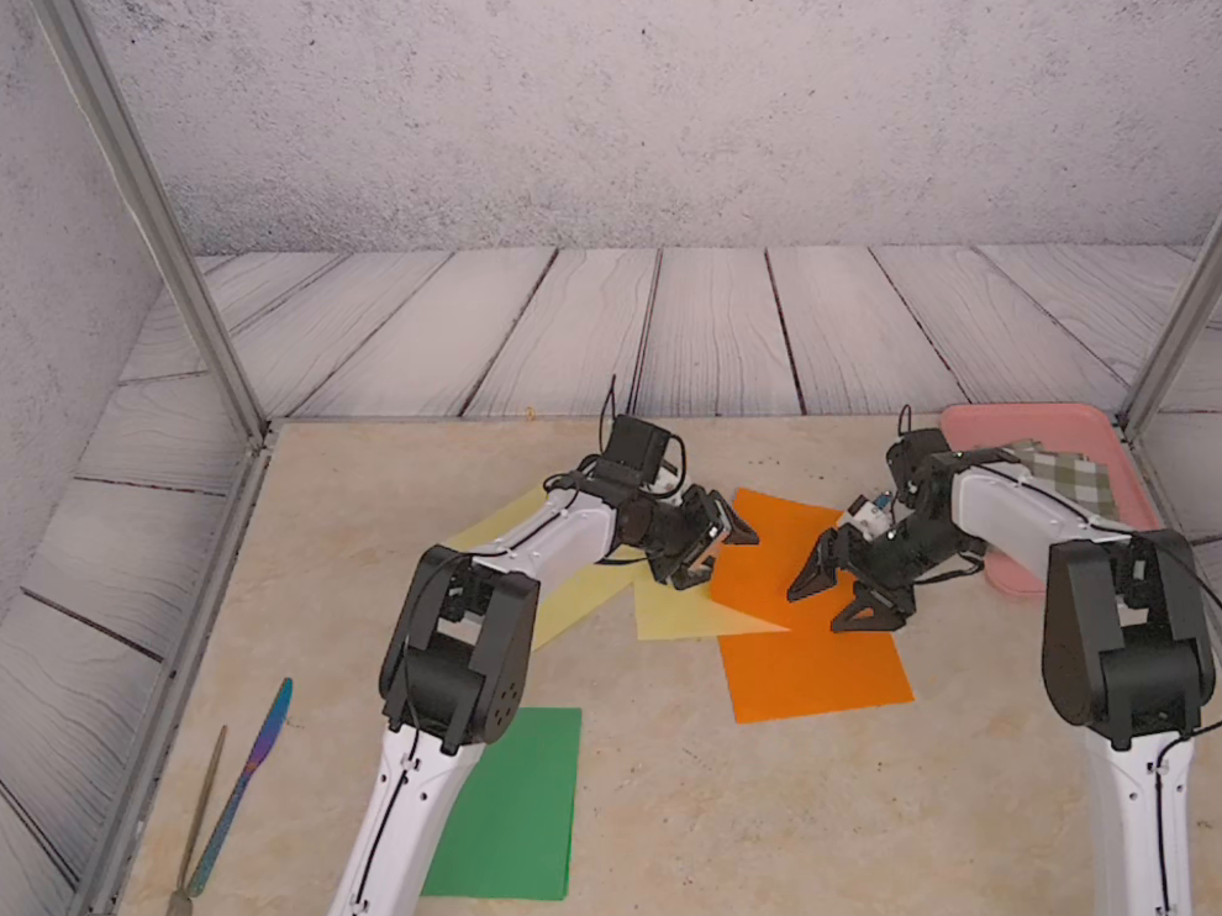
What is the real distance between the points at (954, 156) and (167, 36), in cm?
79.9
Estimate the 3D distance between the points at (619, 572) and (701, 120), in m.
0.479
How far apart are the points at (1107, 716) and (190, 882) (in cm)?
78.6
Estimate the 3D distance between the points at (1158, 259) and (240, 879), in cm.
117.7
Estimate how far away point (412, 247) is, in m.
1.078
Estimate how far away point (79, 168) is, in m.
0.919
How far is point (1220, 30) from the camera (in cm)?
89.5
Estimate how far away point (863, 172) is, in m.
1.013
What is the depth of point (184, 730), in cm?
96.6
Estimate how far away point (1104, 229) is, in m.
1.062
